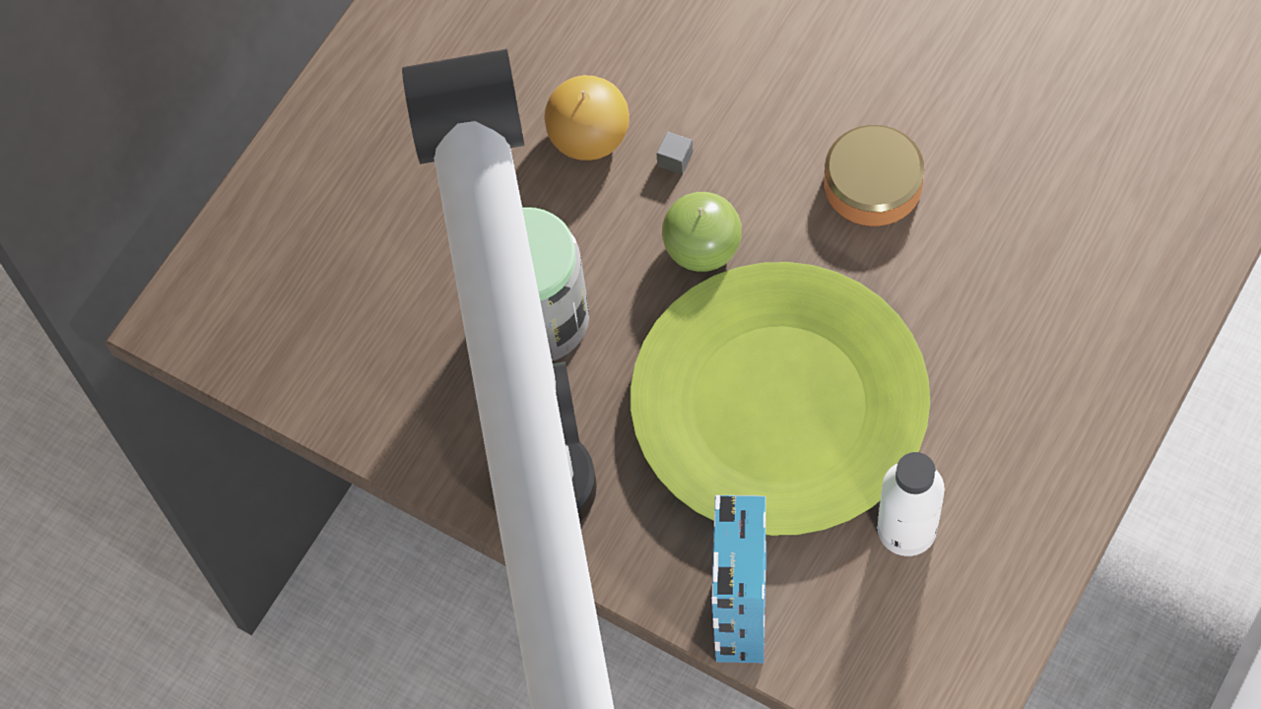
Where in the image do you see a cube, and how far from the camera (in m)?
(674, 153), 2.028 m

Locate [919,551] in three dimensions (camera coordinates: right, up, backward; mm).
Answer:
(232, -159, -1883)

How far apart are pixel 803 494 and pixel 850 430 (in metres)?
0.071

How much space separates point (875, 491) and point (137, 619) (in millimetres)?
1222

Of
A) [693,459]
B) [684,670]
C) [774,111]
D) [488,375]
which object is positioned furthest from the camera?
[684,670]

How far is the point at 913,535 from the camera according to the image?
1844 mm

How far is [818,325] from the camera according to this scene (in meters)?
1.970

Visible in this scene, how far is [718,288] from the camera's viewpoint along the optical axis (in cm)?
197.7

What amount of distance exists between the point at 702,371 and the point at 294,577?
100.4cm

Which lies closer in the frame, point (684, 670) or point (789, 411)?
point (789, 411)

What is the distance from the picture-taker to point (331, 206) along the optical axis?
6.729ft

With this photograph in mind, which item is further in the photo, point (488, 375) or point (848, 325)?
point (848, 325)

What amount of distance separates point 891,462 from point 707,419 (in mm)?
156

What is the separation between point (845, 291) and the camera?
1.969 meters

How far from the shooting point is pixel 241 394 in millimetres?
1979

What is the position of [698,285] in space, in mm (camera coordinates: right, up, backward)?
(58, 59, -1975)

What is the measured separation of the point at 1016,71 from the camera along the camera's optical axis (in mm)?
2072

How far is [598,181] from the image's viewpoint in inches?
80.60

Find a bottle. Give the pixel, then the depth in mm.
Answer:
[910, 505], 1800 mm
